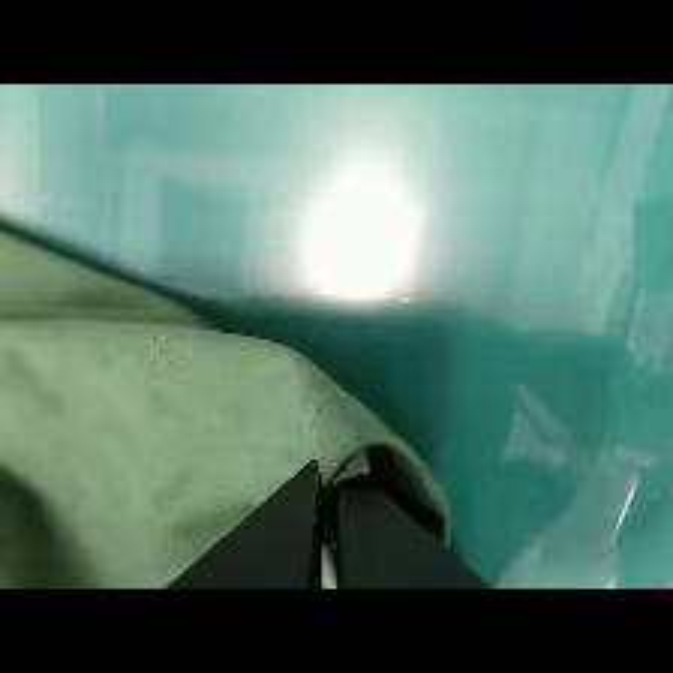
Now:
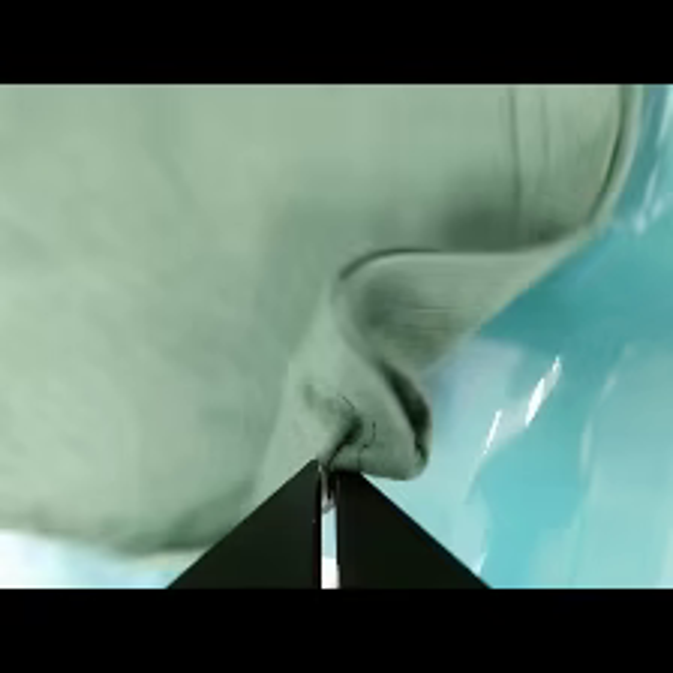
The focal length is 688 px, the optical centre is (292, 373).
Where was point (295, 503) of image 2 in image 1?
on the gripper
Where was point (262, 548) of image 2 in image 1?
on the gripper
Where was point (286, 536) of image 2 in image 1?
on the gripper
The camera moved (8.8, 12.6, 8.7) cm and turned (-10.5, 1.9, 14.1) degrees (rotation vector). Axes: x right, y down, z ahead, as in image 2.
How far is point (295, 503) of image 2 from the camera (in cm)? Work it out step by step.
Match in image 1: it moves with the camera, so can't triangulate
Estimated depth ≈ 13.8 cm
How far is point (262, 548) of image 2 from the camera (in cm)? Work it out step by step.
Match in image 1: it moves with the camera, so can't triangulate
Estimated depth ≈ 11.8 cm
